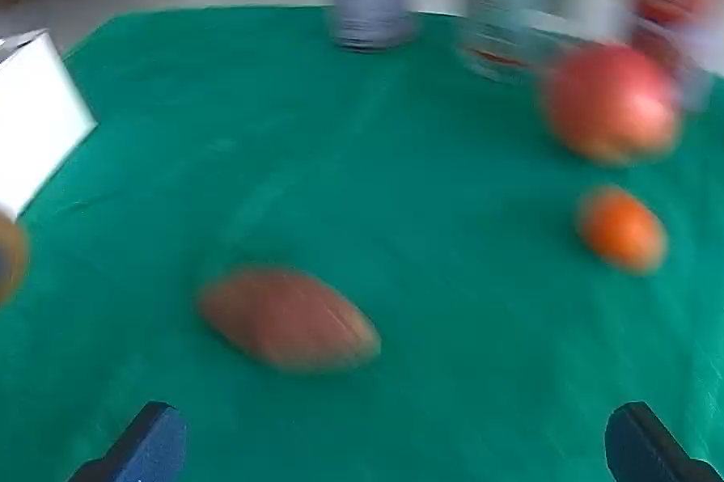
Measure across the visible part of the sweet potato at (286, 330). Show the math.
Actual size ≈ 3.7 cm
Opposite edges: (274, 367), (305, 273)
Size in the image = √((305 - 274)² + (367 - 273)²) = 99 px
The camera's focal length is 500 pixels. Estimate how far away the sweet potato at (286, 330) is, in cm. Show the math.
Depth = focal length × actual size / size in the image = 500 × 3.7 / 99 = 18.7 cm
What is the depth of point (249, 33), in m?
0.383
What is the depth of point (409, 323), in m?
0.203
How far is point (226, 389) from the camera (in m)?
0.194
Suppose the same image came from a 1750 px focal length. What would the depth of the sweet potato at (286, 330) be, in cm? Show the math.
Depth = focal length × actual size / size in the image = 1750 × 3.7 / 99 = 65.4 cm
